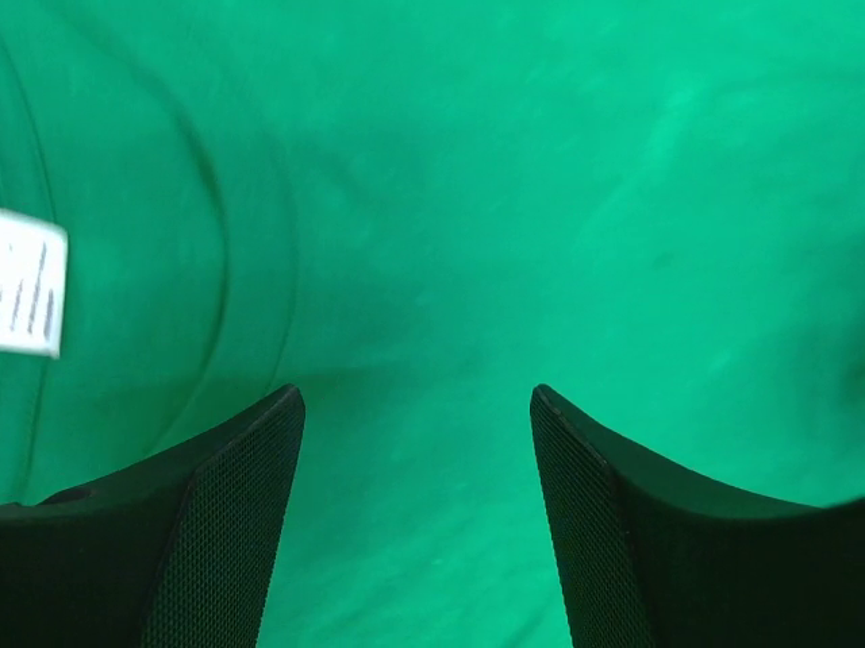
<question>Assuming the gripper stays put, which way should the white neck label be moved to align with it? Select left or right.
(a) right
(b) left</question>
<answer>(a)</answer>
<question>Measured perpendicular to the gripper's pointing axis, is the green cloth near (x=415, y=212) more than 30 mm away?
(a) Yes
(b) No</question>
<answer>(b)</answer>
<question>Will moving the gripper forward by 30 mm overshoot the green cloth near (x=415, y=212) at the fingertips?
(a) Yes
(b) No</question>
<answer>(b)</answer>
